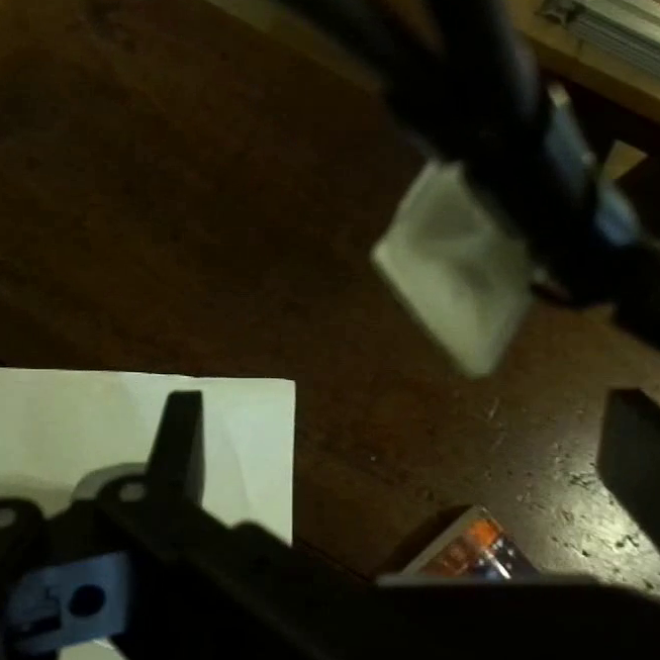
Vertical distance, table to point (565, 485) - 0.0 cm
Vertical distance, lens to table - 51.8 cm
